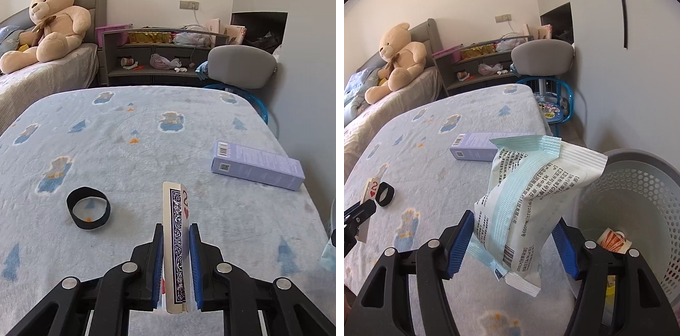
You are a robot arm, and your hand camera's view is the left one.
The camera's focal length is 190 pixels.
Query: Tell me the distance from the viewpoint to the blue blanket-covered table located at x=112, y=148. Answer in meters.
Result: approximately 0.325 meters
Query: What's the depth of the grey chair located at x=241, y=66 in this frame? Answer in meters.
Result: approximately 0.798 meters
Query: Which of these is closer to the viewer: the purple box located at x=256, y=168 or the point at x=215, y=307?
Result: the point at x=215, y=307
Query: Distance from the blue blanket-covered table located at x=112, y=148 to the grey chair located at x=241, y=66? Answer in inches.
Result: approximately 31.3 inches
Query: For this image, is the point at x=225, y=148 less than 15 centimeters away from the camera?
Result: no
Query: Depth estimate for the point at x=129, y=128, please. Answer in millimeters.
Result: approximately 376 millimeters
